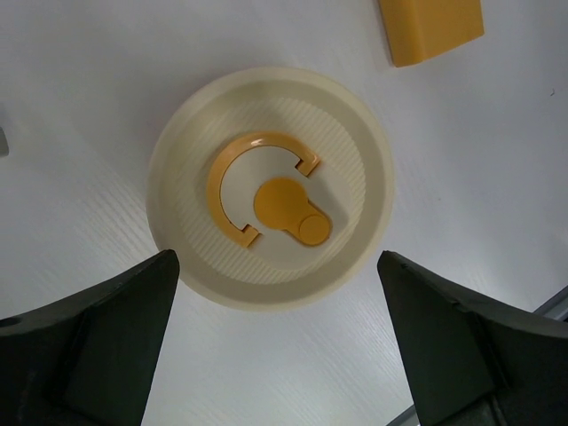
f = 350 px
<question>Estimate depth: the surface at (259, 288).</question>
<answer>Roughly 166 mm.</answer>
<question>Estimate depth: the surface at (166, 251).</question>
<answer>Roughly 141 mm.</answer>
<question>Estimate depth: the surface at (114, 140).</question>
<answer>Roughly 190 mm.</answer>
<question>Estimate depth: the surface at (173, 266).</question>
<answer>Roughly 144 mm.</answer>
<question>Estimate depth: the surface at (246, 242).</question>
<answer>Roughly 156 mm.</answer>
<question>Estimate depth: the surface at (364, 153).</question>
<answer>Roughly 162 mm.</answer>
